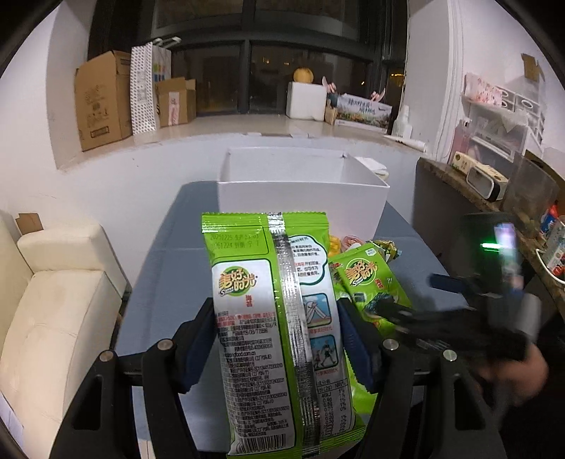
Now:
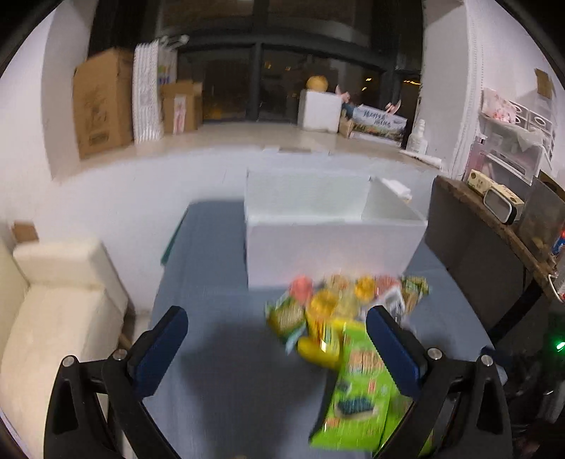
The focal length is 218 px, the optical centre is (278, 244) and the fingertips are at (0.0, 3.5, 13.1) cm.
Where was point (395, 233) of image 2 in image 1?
[358, 194]
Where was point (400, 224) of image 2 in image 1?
[363, 185]
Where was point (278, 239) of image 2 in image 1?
[245, 196]
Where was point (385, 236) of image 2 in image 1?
[349, 197]
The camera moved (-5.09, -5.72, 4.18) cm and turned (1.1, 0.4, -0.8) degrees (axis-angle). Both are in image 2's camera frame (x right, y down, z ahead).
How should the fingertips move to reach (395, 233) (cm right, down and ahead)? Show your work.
In image 1: (358, 194)
Lens distortion: too large to triangulate
Depth ≈ 29.7 cm
Right of the camera ≈ 17.7 cm
Down from the camera ≈ -1.6 cm
Offset = (right, down, depth) - fingertips = (17.7, -1.6, 29.7) - (0.0, 3.5, 13.1) = (17.7, -5.1, 16.6) cm
Between the fingers? no
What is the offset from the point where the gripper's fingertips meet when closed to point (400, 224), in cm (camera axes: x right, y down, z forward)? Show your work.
In image 1: (363, 185)
Lens distortion: too large to triangulate
Depth ≈ 28.8 cm
Right of the camera ≈ 18.3 cm
Down from the camera ≈ -2.9 cm
Offset = (right, down, depth) - fingertips = (18.3, -2.9, 28.8) - (0.0, 3.5, 13.1) = (18.3, -6.4, 15.7) cm
Between the fingers? no
